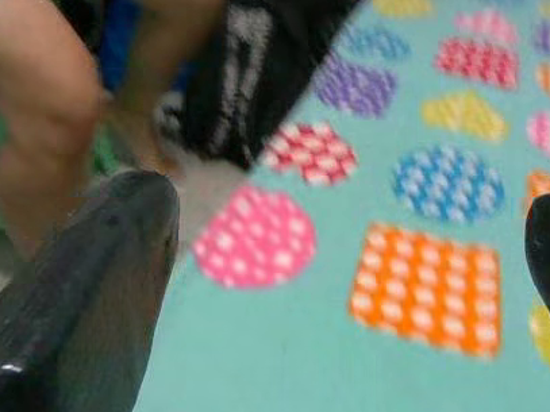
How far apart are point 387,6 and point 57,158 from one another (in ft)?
2.078

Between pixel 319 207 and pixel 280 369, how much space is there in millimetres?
199

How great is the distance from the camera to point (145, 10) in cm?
89.1

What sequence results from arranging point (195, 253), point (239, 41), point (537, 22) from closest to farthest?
point (195, 253) < point (537, 22) < point (239, 41)

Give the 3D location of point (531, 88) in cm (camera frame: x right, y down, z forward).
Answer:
(39.6, -18.1, 80.0)

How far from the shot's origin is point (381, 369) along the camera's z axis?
440mm

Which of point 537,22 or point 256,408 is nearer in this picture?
point 256,408

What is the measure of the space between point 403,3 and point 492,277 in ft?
2.193

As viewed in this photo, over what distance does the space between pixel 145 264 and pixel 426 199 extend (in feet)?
1.809

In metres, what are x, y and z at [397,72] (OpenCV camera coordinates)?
(0.189, -0.205, 0.814)

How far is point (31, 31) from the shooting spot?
668mm

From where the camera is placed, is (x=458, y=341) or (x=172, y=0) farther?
(x=172, y=0)

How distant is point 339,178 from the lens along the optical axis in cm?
62.3

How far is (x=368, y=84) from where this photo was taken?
0.783 meters

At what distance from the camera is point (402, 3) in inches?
39.52

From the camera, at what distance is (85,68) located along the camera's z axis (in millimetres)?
717

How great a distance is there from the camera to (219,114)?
120.2 cm

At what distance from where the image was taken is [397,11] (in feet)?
3.187

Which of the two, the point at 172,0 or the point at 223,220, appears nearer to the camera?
the point at 223,220

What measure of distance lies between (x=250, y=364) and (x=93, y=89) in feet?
1.484

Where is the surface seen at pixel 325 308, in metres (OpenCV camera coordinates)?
(0.045, 0.091, 0.486)

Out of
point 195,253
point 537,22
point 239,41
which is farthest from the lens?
point 239,41

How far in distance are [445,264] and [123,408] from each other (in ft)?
1.595
